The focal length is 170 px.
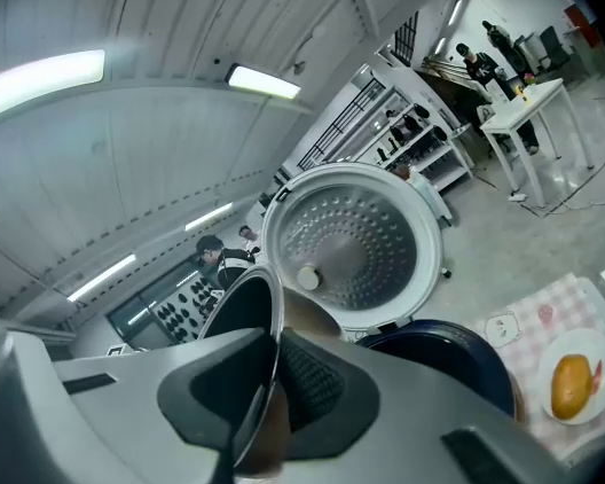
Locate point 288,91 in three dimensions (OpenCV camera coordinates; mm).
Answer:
(-115, -1857, 1748)

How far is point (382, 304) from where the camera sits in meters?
0.26

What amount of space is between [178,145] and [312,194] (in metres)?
2.31

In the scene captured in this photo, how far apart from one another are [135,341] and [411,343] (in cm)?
486.0

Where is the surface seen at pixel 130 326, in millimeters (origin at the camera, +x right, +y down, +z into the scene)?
(-3794, 1923, 2502)

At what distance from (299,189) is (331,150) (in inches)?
133.14

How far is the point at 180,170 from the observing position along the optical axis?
77.99 inches

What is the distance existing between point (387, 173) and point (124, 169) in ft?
7.59

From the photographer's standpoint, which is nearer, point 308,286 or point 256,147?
point 308,286

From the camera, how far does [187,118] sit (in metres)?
1.41

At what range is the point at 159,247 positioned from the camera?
3.06 meters

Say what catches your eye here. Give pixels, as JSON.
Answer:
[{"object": "yellow bun", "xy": [570, 383]}]

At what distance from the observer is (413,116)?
81.29 inches

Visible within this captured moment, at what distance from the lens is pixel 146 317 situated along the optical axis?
2825 mm

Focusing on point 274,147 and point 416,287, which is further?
point 274,147

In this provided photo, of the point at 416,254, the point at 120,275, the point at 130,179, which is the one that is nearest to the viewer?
the point at 416,254

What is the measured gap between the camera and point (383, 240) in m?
0.23

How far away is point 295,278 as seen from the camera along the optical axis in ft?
1.01
